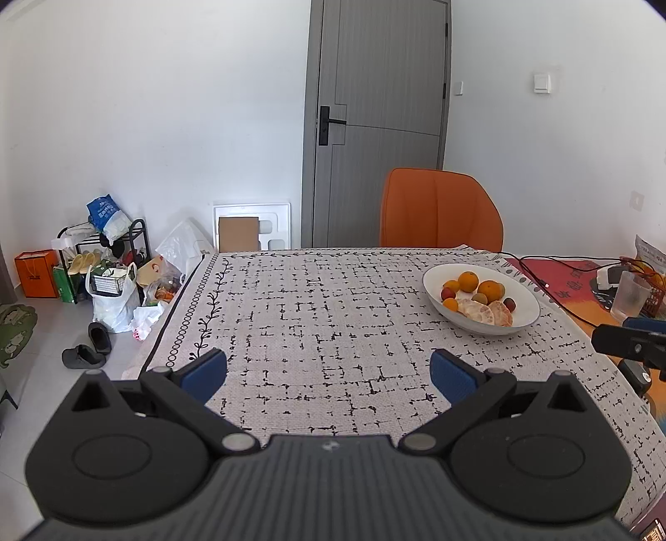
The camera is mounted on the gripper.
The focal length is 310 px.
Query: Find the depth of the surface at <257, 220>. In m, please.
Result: roughly 1.770 m
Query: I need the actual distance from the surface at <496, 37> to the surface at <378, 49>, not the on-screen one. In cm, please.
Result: roughly 70.4 cm
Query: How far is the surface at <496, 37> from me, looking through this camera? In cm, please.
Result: roughly 104.0 cm
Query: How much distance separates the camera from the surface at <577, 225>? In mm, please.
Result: roughly 859 mm
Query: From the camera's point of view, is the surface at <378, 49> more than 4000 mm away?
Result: no
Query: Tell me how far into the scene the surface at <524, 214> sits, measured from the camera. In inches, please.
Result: roughly 45.5 in
